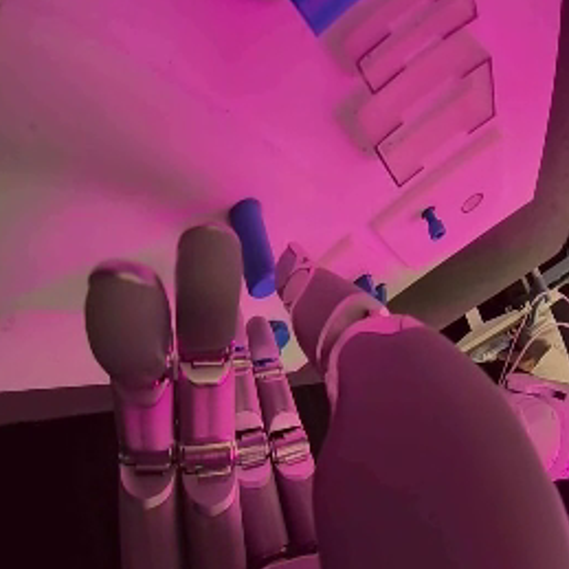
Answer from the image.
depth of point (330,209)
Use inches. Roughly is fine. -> It's roughly 8 inches from the lens.
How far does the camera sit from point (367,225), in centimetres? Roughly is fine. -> It's 22 centimetres away.
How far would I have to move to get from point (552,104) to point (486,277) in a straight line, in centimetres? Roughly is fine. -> roughly 37 centimetres
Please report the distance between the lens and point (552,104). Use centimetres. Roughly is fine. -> It's roughly 16 centimetres from the lens.
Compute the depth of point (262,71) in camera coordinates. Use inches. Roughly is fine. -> About 4 inches from the camera.
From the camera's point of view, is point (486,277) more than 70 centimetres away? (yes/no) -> No.
